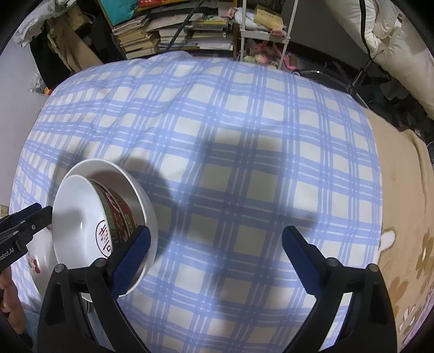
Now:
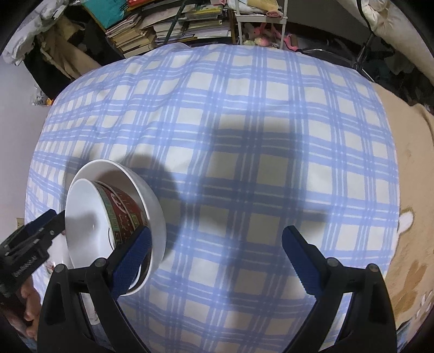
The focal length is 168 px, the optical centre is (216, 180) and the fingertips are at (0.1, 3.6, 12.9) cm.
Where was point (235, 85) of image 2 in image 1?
[234, 101]
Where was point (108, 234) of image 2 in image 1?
[95, 233]
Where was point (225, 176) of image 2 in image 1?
[217, 188]
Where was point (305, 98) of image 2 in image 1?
[298, 120]
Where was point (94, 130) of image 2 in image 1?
[90, 127]
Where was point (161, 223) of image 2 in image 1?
[155, 227]
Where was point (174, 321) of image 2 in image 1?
[157, 326]
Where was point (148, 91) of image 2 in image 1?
[149, 97]
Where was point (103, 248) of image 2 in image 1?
[89, 248]
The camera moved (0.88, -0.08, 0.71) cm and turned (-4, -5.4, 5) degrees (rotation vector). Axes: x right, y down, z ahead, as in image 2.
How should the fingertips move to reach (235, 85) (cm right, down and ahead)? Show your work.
In image 1: (234, 101)
Lens distortion: too large to triangulate
Estimated depth ≈ 18.7 cm
Right of the camera ≈ 2.4 cm
Down from the camera ≈ -12.0 cm
From the fingertips = (right, down, depth) − fingertips = (2.4, -12.0, 18.7) − (0.1, 3.6, 12.9) = (2.3, -15.6, 5.8) cm
If I closed now, would that point be between the fingertips? no
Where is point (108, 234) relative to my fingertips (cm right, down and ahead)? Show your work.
In image 1: (95, 233)
Lens distortion: too large to triangulate
Estimated depth ≈ 16.0 cm
Right of the camera ≈ -12.8 cm
Down from the camera ≈ 6.4 cm
From the fingertips = (right, down, depth) − fingertips = (-12.8, 6.4, 16.0) − (0.1, 3.6, 12.9) = (-12.9, 2.8, 3.1) cm
If I closed now, would that point be between the fingertips? no
